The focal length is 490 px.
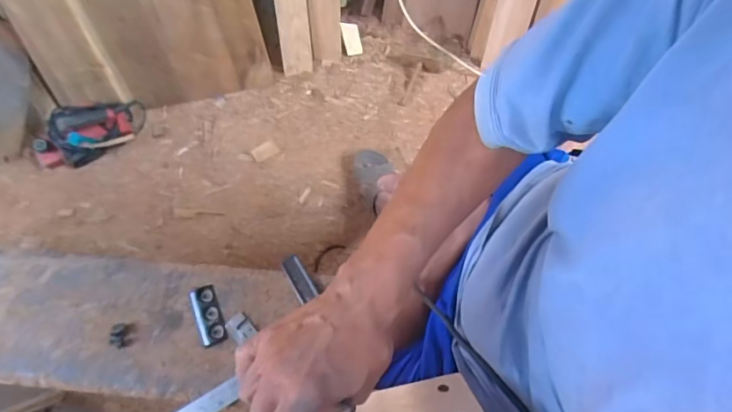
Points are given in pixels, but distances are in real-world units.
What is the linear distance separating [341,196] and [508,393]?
3.098ft

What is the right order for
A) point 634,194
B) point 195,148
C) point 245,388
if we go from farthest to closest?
point 195,148 > point 245,388 > point 634,194

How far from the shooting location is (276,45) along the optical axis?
1.59m

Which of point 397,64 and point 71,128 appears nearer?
point 71,128

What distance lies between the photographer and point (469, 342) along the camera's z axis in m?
0.50

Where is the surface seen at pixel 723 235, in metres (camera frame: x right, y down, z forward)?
(0.166, 0.014, 0.227)

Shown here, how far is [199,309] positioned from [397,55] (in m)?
1.12

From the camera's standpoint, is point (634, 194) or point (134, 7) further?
point (134, 7)

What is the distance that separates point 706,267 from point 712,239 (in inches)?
0.59

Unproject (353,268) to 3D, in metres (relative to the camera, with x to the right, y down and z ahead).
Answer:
(-0.010, 0.048, 0.382)

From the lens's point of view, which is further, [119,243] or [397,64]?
[397,64]

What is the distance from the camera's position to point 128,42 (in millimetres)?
1359

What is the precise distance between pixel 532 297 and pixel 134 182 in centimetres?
125.2

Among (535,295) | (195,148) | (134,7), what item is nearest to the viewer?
(535,295)

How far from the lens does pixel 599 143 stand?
0.32 m

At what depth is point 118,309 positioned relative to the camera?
66.7 cm

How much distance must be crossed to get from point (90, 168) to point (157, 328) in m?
1.02

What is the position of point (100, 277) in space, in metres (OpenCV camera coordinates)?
(-0.369, 0.099, 0.682)

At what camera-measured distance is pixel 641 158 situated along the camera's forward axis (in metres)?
0.28

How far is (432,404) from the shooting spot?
425 millimetres

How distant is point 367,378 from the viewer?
35.7cm

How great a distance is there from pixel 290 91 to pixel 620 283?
1.32 metres

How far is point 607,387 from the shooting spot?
323 mm
